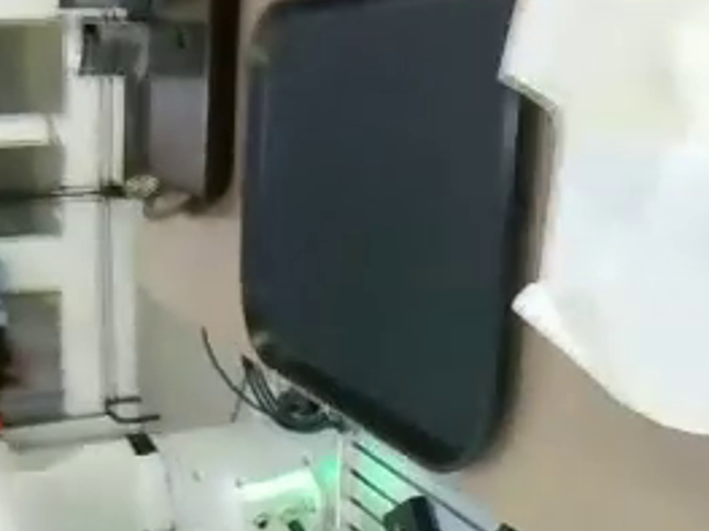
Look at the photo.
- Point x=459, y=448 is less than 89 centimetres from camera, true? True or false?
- True
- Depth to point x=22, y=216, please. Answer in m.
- Roughly 3.916 metres from the viewpoint.
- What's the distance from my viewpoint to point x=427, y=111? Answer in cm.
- Its depth is about 52.2 centimetres.
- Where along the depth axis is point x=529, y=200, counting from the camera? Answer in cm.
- Approximately 44.3 centimetres.
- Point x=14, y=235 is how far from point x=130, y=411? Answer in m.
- 0.914 metres or so.
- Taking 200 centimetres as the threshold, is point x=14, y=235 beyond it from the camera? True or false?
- True
